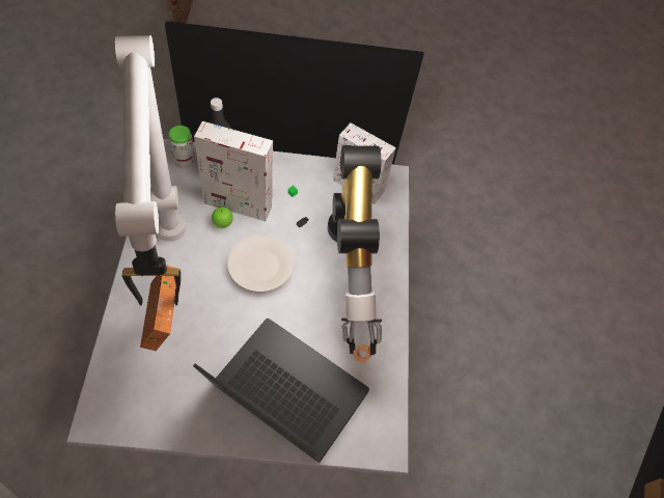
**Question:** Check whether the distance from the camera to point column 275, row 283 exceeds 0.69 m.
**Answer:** yes

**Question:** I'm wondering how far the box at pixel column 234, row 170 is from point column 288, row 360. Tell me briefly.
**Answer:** Straight line: 0.52 m.

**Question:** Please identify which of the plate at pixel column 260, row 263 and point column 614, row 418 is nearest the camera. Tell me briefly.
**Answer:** The plate at pixel column 260, row 263, I think.

